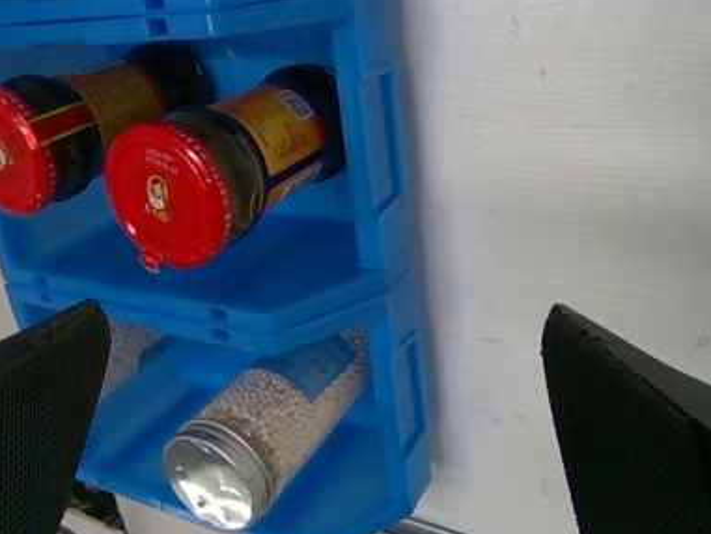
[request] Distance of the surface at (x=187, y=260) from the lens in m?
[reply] 0.319 m
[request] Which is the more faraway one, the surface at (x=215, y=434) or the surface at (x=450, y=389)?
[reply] the surface at (x=450, y=389)
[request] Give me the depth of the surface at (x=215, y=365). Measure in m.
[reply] 0.558 m
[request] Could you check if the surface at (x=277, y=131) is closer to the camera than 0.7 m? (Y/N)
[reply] Y
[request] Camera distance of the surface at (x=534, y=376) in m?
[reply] 0.427 m
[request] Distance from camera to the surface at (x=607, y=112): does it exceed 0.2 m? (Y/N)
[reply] Y
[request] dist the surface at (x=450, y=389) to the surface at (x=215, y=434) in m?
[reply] 0.168 m
